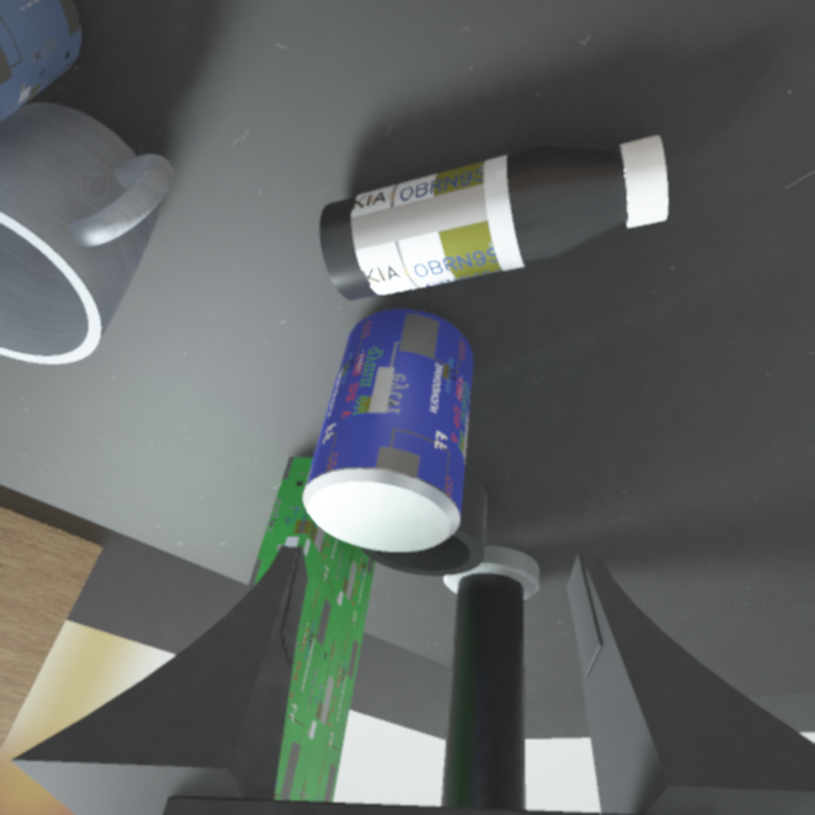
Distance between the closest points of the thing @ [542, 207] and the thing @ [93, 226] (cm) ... 6 cm
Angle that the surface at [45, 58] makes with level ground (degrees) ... 90°
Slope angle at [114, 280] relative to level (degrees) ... 85°
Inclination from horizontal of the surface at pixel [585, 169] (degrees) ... 65°
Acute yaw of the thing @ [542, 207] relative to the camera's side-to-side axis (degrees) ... 20°
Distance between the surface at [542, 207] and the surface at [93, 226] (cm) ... 16 cm
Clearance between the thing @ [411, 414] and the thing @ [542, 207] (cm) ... 3 cm
